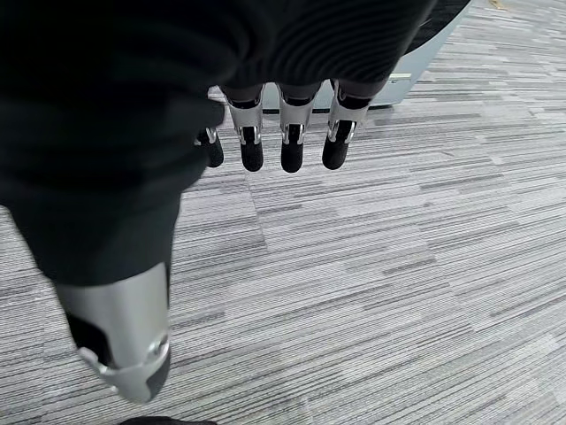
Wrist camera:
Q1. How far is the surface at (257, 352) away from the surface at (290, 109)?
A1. It comes to 52.9 centimeters.

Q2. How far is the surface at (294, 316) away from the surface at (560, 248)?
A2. It comes to 90.4 centimeters.

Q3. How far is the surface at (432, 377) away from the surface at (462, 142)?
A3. It comes to 80.7 centimeters.

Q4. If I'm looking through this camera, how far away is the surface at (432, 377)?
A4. It's roughly 61.5 centimeters from the lens.

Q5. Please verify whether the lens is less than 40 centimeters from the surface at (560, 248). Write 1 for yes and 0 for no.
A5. 0

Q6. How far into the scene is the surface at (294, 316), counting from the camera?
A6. I'd say 61.7 centimeters.

